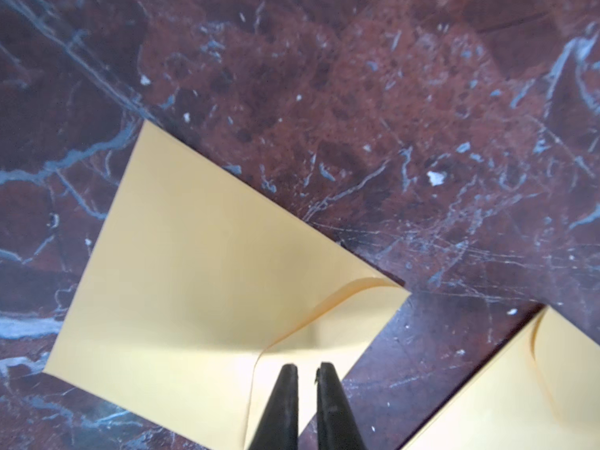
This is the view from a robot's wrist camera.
(1) Of point (60, 395) and point (120, 90), which is a longer way from the camera?
Solution: point (60, 395)
(2) Give me the range from the camera to point (187, 236). Use centimetres. Roughly is fine. Digits only.
Solution: 10
(3) Is point (209, 145) more distant from the camera than 4.8 centimetres? Answer yes or no.
Solution: Yes.
